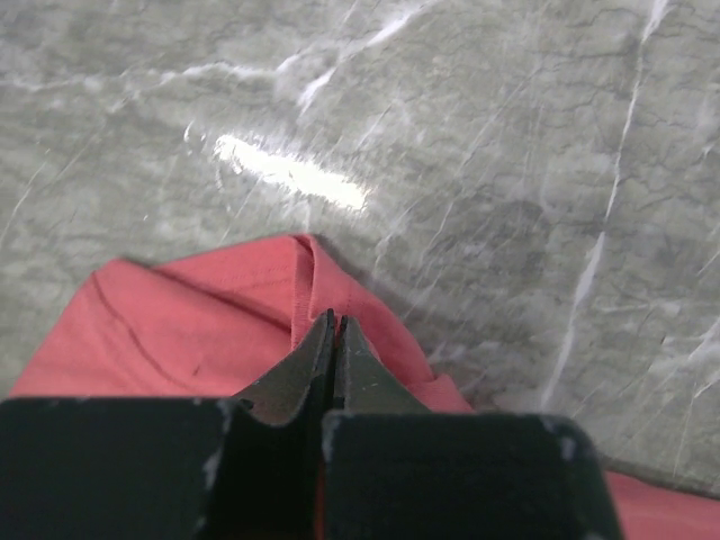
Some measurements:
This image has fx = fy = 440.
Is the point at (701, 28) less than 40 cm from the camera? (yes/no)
yes

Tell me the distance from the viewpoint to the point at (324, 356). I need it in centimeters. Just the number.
10.6

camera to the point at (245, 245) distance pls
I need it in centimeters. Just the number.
20.0

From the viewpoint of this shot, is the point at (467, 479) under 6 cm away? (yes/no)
yes

